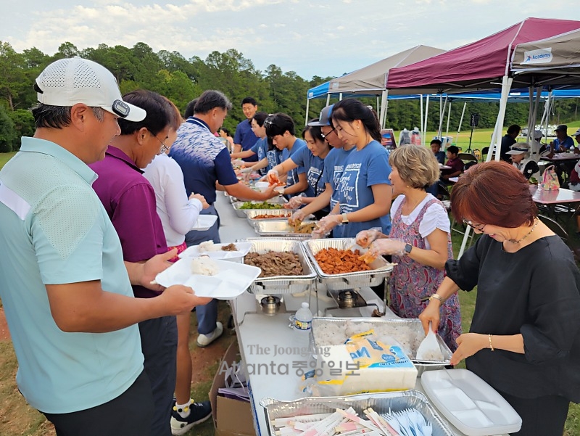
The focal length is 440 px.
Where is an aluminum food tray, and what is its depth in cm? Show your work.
Pixel: (394, 323)
Opposite edges: (314, 318), (452, 354)
Size in pixels = √((452 − 314)² + (354 − 318)²) = 143 px
Actual size ≈ 47.0 cm
Distance = focal length × actual size ÷ size in pixels = 440 × 47.0 ÷ 143 = 144.6 cm
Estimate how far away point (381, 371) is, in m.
1.206
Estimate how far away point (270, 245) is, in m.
2.047
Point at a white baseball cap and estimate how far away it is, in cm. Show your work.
Pixel: (84, 87)
Opposite edges: (40, 72), (146, 113)
Size in pixels = √((146 − 40)² + (113 − 72)²) = 114 px
Actual size ≈ 25.8 cm
Distance = focal length × actual size ÷ size in pixels = 440 × 25.8 ÷ 114 = 99.6 cm
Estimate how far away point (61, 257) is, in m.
0.906
